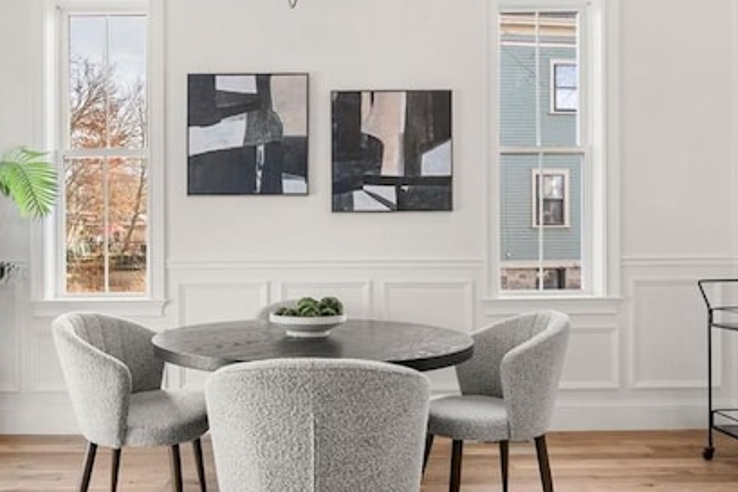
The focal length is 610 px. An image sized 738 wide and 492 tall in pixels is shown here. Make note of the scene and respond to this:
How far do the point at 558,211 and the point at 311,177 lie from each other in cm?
153

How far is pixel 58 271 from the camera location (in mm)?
3574

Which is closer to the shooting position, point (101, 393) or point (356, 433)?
point (356, 433)

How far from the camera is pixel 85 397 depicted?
201cm

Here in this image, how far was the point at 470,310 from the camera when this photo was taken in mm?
3623

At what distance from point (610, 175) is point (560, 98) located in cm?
57

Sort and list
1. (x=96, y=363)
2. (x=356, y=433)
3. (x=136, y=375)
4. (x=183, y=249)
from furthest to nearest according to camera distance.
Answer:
1. (x=183, y=249)
2. (x=136, y=375)
3. (x=96, y=363)
4. (x=356, y=433)

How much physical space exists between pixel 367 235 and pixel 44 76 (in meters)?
2.12

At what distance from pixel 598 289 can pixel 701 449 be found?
1.01 m

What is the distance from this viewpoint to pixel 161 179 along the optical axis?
11.5ft

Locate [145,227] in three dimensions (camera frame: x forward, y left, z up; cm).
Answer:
(363, 137, 11)

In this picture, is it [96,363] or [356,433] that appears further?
[96,363]

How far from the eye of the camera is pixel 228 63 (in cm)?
356

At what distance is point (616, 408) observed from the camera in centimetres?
369

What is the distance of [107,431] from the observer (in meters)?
1.99

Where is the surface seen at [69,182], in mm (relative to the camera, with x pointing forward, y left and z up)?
(3621, 1832, 385)

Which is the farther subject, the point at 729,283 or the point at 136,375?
the point at 729,283

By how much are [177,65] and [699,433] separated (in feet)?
12.2

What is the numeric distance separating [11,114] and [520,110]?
3.04 m

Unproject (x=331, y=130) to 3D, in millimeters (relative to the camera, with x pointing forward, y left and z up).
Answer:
(3578, 227, 674)

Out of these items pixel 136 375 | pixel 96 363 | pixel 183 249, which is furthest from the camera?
pixel 183 249

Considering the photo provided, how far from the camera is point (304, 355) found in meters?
1.82

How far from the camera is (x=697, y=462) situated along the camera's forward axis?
3134 mm
